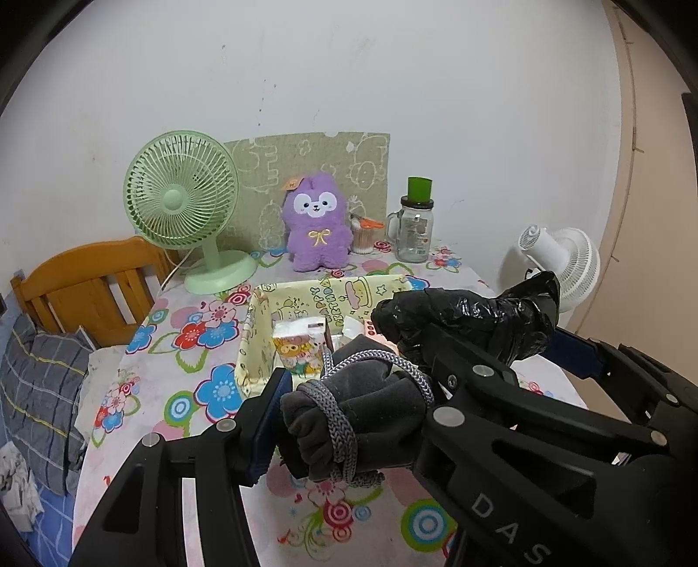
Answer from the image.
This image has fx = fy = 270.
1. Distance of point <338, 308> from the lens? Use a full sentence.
Point <338, 308> lies at roughly 0.357 m from the camera.
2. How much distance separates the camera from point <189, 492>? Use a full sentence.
From the viewpoint of this photo, point <189, 492> is 0.193 m away.
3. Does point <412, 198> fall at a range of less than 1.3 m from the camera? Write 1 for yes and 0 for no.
1
